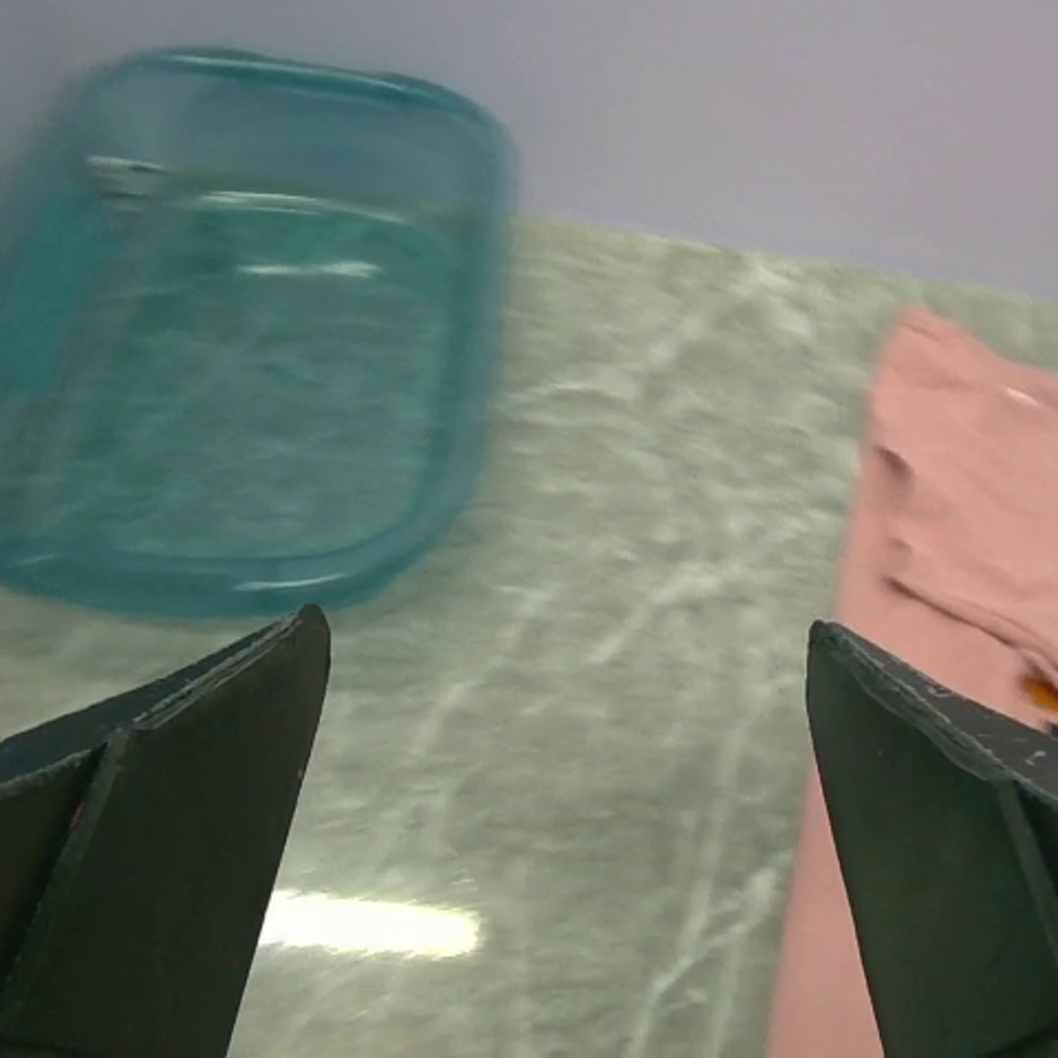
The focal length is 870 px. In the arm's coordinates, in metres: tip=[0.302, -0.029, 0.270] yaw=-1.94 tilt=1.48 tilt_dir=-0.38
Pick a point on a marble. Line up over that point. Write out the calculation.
Marble: pixel (541, 847)
Where the gripper would land: (480, 919)
Gap right in the image ≈ 0.024 m
Gap up in the image ≈ 0.031 m
Image right, in the arm's axes = (cos(yaw), sin(yaw)) = (cos(-1.94), sin(-1.94)) = (-0.361, -0.933)
Image up, in the arm's axes = (-sin(yaw), cos(yaw)) = (0.933, -0.361)
Move = gap right · image right + gap up · image up = 0.024 · (-0.361, -0.933) + 0.031 · (0.933, -0.361) = (0.020, -0.034) m
New position = tip + move = (0.302, -0.029) + (0.020, -0.034) = (0.322, -0.063) m
Distance to move = √(0.020² + (-0.034)²) = 0.039 m
Already lined up (within 0.02 m)? 0.039 ≥ 0.02, so no
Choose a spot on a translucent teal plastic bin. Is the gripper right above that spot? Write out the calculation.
Translucent teal plastic bin: pixel (197, 369)
Where the gripper would land: (480, 919)
Gap right in the image ≈ -0.188 m
Gap up in the image ≈ 0.282 m
Image right, in the arm's axes = (cos(yaw), sin(yaw)) = (cos(-1.94), sin(-1.94)) = (-0.361, -0.933)
Image up, in the arm's axes = (-sin(yaw), cos(yaw)) = (0.933, -0.361)
Move = gap right · image right + gap up · image up = -0.188 · (-0.361, -0.933) + 0.282 · (0.933, -0.361) = (0.331, 0.074) m
New position = tip + move = (0.302, -0.029) + (0.331, 0.074) = (0.633, 0.045) m
Distance to move = √(0.331² + 0.074²) = 0.339 m
Lined up (within 0.02 m)? 0.339 ≥ 0.02, so no
